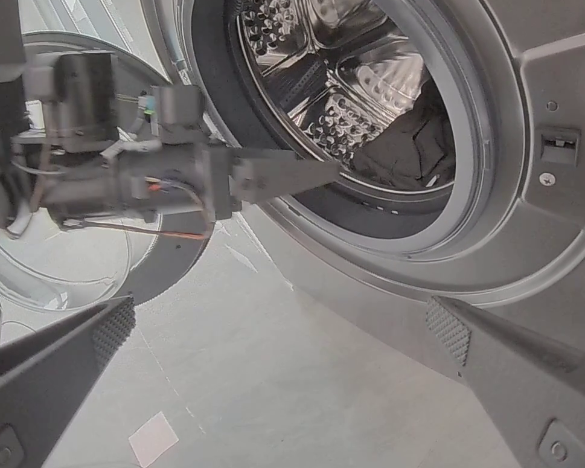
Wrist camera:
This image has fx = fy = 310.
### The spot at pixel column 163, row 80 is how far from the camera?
approximately 34.8 cm

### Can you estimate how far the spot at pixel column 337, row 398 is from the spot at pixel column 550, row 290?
approximately 43.5 cm

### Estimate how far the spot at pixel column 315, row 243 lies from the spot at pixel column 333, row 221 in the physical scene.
approximately 7.9 cm

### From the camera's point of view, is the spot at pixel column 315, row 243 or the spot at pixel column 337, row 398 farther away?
the spot at pixel column 337, row 398

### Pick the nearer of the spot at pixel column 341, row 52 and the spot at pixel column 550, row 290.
the spot at pixel column 550, row 290

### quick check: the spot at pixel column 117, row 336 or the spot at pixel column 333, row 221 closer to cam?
the spot at pixel column 117, row 336

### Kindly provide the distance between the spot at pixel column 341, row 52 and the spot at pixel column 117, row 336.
approximately 56.9 cm

